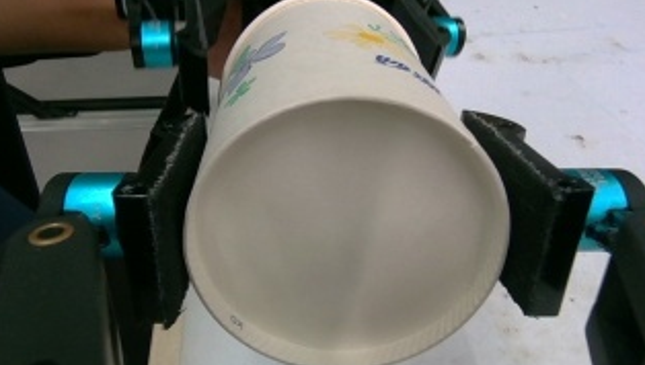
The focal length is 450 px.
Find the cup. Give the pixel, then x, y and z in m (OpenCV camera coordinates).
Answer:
(346,179), at (0.004, -0.001, 0.073)

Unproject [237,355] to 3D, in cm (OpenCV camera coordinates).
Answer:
(-3.7, 7.5, 19.3)

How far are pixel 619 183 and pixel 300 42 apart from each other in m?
0.06

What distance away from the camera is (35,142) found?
51.39 inches

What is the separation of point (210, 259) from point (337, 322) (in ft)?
0.09

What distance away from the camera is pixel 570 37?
43.3 centimetres

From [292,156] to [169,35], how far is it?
91 mm

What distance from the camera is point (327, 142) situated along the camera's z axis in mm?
71

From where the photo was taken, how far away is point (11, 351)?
47 millimetres

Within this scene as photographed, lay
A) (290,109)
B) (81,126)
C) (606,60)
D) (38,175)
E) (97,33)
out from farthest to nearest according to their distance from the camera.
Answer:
(81,126) > (38,175) > (606,60) > (97,33) > (290,109)

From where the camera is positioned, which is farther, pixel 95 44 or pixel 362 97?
pixel 95 44

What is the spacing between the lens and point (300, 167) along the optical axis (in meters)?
0.07

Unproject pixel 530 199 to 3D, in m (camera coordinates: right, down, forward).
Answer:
(0.036, 0.003, 0.080)

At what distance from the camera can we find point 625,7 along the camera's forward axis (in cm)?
49.2

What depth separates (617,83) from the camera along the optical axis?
0.37 metres

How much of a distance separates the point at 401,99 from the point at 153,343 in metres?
0.17

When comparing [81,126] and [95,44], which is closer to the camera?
[95,44]

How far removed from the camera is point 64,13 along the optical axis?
0.937ft
